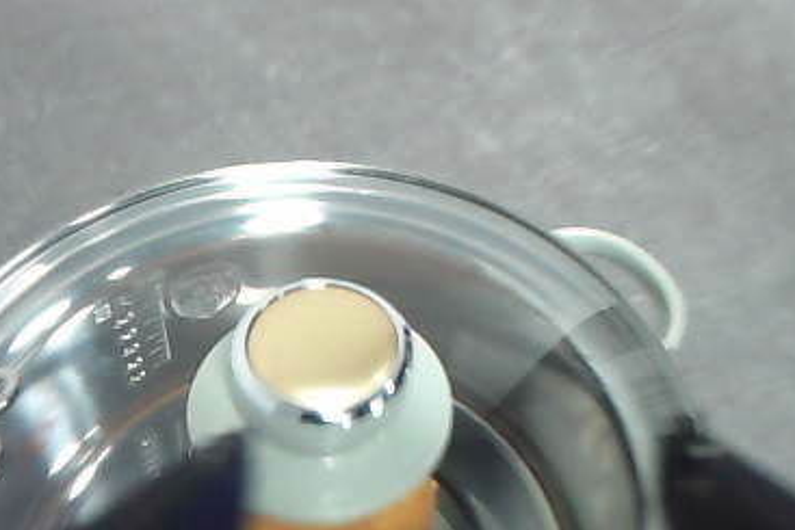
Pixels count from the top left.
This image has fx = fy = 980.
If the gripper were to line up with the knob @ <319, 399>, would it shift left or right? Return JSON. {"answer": "left"}
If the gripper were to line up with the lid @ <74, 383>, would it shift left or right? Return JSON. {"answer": "left"}
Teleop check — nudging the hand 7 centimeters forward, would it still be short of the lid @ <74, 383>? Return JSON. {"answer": true}
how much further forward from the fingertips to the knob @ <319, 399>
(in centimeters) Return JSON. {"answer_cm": 9.4}
